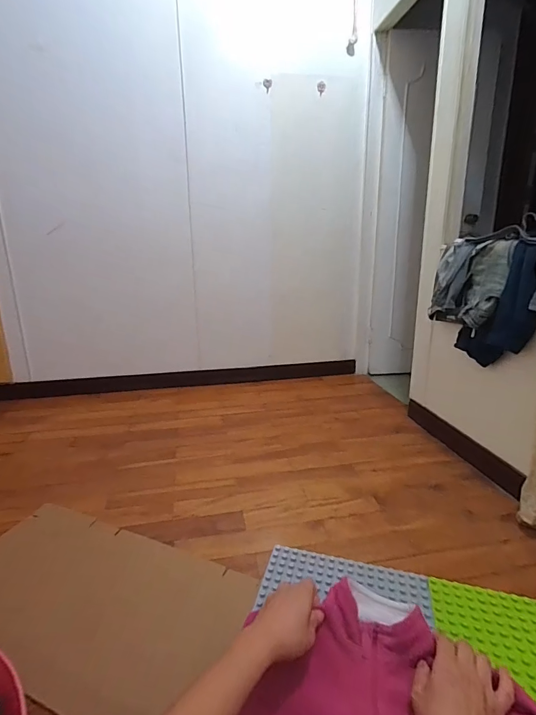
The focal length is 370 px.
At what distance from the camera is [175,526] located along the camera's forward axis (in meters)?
1.13

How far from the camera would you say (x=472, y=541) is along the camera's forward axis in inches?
43.05

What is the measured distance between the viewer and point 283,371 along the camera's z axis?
2.35m

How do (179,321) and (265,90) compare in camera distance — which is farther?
(179,321)

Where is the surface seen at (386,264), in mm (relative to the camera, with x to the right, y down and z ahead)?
(673, -531, 2105)

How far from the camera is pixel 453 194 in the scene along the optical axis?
4.615 feet

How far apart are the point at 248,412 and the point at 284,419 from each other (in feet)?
0.59

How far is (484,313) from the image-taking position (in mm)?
1203

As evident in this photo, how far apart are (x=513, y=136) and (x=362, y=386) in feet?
5.63

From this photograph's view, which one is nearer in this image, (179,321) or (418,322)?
(418,322)

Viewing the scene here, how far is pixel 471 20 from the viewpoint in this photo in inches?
48.17

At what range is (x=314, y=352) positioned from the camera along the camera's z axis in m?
2.33

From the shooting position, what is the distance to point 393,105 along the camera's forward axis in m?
1.84

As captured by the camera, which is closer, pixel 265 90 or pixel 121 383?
pixel 265 90

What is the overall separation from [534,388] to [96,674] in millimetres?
1358

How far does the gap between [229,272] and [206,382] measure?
0.69 m

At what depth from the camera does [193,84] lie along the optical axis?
166.5cm

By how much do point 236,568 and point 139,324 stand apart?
1.63 m

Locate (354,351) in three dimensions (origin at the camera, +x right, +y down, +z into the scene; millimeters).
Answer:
(523, -41, 2275)

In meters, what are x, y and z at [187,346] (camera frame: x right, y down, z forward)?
(-0.496, -0.069, 2.275)

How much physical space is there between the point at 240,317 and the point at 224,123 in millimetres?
1032

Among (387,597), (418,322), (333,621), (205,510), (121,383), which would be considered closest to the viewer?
(333,621)

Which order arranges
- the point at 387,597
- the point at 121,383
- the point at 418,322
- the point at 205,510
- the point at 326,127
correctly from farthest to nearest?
the point at 121,383 > the point at 326,127 > the point at 418,322 > the point at 205,510 > the point at 387,597
